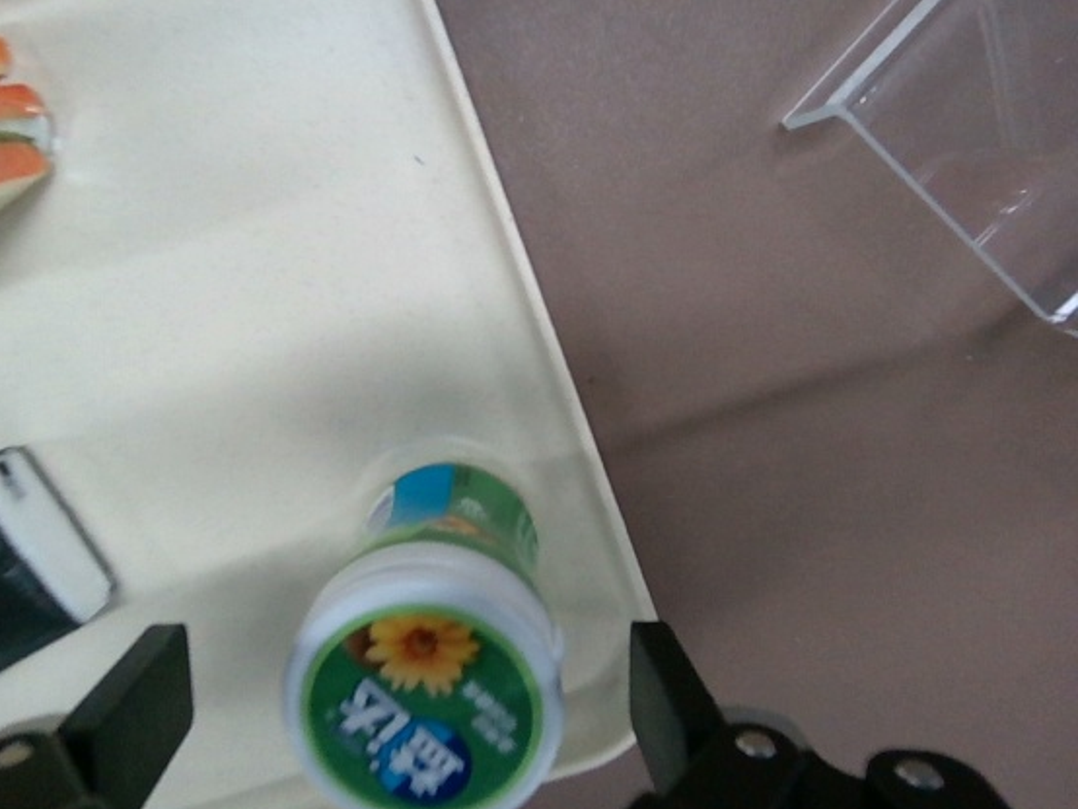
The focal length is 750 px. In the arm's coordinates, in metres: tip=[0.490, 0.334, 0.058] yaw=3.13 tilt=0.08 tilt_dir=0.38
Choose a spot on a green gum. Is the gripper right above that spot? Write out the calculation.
Green gum: at (427, 683)
Going straight down, the gripper lands at: (416, 630)
Offset right in the image: about 0.004 m
Offset up in the image: about -0.002 m
Image right, in the arm's axes = (cos(yaw), sin(yaw)) = (cos(3.13), sin(3.13)) = (-1.000, 0.012)
Image up, in the arm's axes = (-sin(yaw), cos(yaw)) = (-0.012, -1.000)
Move = offset right * image right + offset up * image up = 0.004 * (-1.000, 0.012) + (-0.002) * (-0.012, -1.000) = (-0.004, 0.002) m
Target = tip + move = (0.490, 0.334) + (-0.004, 0.002) = (0.486, 0.336) m
Distance to move = sqrt((-0.004)^2 + 0.002^2) = 0.004 m
Lined up (within 0.02 m)? 0.004 < 0.02, so yes
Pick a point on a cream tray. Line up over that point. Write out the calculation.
Cream tray: at (222, 294)
Going straight down, the gripper lands at: (416, 630)
Offset right in the image: about -0.063 m
Offset up in the image: about 0.067 m
Image right, in the arm's axes = (cos(yaw), sin(yaw)) = (cos(3.13), sin(3.13)) = (-1.000, 0.012)
Image up, in the arm's axes = (-sin(yaw), cos(yaw)) = (-0.012, -1.000)
Move = offset right * image right + offset up * image up = -0.063 * (-1.000, 0.012) + 0.067 * (-0.012, -1.000) = (0.062, -0.068) m
Target = tip + move = (0.490, 0.334) + (0.062, -0.068) = (0.552, 0.266) m
Distance to move = sqrt(0.062^2 + (-0.068)^2) = 0.092 m
Lined up already (within 0.02 m)? 0.092 >= 0.02, so no
